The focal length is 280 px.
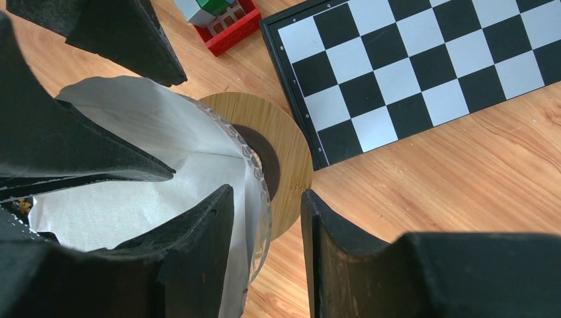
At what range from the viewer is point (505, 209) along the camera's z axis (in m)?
0.308

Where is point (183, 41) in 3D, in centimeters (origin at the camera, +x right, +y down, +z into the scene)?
(-10.7, -13.2, 32.1)

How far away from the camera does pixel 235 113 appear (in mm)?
175

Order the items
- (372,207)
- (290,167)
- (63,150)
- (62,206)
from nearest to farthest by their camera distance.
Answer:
(63,150), (62,206), (290,167), (372,207)

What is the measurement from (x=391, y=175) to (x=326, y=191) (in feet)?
0.242

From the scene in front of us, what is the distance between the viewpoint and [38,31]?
332 millimetres

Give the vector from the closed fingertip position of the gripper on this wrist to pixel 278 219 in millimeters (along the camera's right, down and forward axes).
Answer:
(6, 21, 28)

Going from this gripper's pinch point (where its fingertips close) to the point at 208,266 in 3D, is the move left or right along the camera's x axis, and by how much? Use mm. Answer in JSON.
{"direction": "left", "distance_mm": 18}

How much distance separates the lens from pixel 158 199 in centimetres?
14.6

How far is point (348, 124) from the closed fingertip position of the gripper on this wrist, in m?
0.157

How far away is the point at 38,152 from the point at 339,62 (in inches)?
10.12

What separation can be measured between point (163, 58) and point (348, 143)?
0.191m

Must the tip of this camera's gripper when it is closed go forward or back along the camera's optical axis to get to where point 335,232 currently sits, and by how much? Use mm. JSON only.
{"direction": "back", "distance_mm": 66}

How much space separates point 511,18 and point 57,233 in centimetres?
38.4

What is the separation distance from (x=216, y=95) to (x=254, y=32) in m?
0.172

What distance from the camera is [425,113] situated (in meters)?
0.272

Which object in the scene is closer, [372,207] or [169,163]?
[169,163]

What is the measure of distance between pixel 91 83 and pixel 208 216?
6.4 centimetres

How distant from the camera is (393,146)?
31.2cm

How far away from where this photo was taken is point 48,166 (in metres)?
0.068

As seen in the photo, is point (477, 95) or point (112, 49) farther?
point (477, 95)

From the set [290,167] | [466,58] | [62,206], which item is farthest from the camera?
[466,58]

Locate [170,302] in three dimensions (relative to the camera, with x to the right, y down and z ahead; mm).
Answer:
(-25, 34, 65)

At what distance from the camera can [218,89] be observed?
1.055ft

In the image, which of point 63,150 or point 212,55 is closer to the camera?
point 63,150

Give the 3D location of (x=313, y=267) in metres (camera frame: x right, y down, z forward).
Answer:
(0.011, 0.034, 0.087)

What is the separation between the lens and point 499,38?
0.866 feet
